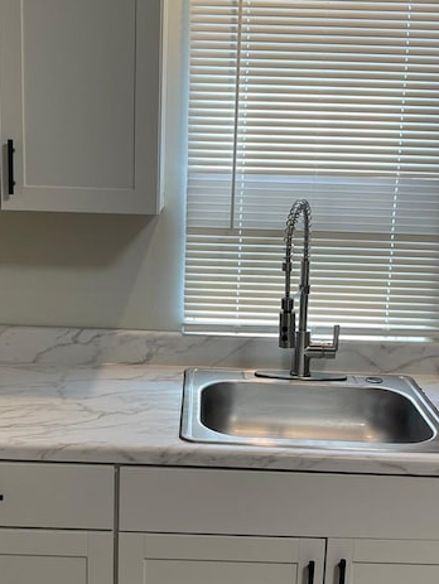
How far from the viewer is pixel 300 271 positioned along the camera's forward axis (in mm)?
2157

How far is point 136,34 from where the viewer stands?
1806mm

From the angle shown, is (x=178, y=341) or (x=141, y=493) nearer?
(x=141, y=493)

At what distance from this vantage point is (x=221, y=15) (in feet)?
6.89

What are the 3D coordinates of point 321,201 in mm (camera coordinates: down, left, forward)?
(-246, -274, 2201)

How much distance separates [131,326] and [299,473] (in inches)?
29.7

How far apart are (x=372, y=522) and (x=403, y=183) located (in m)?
0.94

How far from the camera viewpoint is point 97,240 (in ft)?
7.20

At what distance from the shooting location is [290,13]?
210cm

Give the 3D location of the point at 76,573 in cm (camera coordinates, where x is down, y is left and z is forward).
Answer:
(61, 31, 171)

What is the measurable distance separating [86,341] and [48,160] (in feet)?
1.87

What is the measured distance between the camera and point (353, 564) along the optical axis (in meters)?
1.72

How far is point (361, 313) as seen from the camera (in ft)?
7.45

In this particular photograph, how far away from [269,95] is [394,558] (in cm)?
119

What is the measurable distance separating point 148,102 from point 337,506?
38.7 inches

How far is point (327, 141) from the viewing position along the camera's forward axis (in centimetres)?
217

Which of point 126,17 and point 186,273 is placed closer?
point 126,17

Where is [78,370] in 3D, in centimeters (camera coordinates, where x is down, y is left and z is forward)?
(21, 38, 217)

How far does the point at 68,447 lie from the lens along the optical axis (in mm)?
1651

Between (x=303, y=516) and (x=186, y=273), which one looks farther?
(x=186, y=273)

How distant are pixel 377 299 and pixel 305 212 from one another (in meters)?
0.39
